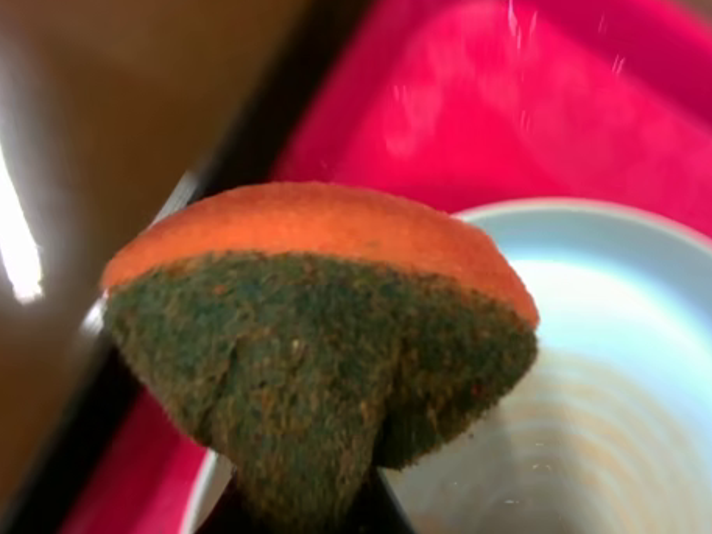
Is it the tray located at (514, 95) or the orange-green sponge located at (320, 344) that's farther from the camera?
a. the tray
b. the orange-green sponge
a
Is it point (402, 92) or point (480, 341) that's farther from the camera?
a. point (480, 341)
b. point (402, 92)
b
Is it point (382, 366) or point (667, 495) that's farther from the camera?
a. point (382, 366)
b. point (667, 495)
b
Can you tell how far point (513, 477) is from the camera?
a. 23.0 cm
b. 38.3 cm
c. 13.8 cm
c
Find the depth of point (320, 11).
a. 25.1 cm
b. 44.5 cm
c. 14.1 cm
c
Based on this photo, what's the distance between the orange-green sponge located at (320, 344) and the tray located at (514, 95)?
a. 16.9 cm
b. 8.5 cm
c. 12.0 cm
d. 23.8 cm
c
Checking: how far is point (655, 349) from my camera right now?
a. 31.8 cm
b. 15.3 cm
b
